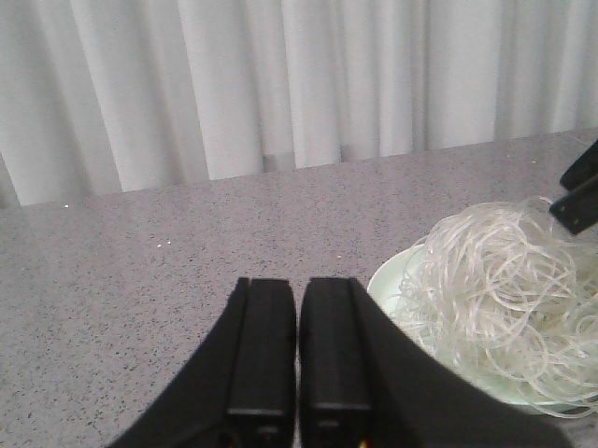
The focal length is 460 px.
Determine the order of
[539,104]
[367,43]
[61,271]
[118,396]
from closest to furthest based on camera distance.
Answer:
[118,396] < [61,271] < [367,43] < [539,104]

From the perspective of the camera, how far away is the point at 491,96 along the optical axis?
2.203 ft

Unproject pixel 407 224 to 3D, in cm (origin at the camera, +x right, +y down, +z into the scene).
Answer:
(11.9, 2.3, 50.6)

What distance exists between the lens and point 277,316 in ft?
0.31

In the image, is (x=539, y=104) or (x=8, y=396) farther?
(x=539, y=104)

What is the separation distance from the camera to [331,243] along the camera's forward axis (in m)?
0.49

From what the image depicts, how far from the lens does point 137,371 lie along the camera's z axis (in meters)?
0.35

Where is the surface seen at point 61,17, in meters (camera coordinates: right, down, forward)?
(-0.323, -0.252, 0.625)

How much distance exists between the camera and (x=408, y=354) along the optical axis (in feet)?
0.26

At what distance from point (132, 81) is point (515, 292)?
0.56m

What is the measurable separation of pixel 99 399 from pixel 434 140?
22.89 inches

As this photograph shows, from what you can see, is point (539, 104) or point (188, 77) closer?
point (188, 77)

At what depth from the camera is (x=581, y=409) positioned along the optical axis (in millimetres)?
277

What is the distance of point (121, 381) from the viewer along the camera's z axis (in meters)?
0.34

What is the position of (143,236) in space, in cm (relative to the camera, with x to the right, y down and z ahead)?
(-18.9, 4.0, 55.5)

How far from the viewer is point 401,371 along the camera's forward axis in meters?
0.07

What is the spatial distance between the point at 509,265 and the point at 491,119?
456 mm

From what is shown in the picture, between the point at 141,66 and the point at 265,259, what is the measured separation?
1.162ft

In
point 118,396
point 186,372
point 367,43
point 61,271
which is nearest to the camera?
point 186,372

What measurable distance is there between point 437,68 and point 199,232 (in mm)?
419

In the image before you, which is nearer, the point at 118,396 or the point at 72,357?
the point at 118,396

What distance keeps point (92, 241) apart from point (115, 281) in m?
0.12

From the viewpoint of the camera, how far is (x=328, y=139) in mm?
696
